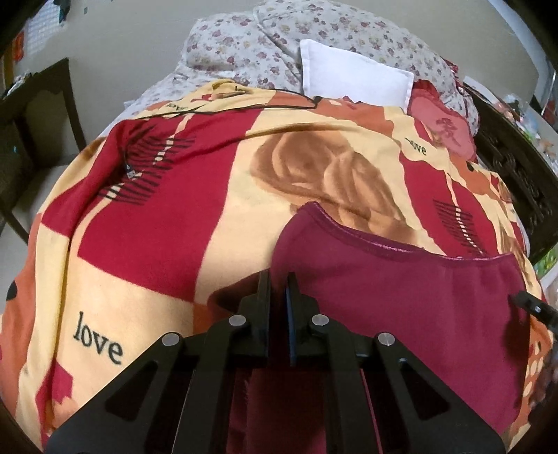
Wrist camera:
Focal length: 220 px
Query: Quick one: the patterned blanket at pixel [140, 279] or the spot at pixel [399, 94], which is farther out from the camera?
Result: Farther: the spot at pixel [399, 94]
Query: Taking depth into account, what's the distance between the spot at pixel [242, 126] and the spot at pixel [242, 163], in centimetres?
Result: I'd say 6.6 cm.
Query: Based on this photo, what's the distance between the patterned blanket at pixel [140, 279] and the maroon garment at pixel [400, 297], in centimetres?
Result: About 18.9 cm.
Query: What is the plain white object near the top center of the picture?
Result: A white pillow
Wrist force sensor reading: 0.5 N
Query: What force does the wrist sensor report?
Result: 0.5 N
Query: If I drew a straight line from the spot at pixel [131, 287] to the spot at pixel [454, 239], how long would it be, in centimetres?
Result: About 40.1 cm, straight-line.
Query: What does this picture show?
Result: A robot or hand-held gripper reaches toward a maroon cloth lying on a bed with a colorful patterned blanket, with pillows at the far end.
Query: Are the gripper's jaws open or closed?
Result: The gripper's jaws look closed or nearly closed.
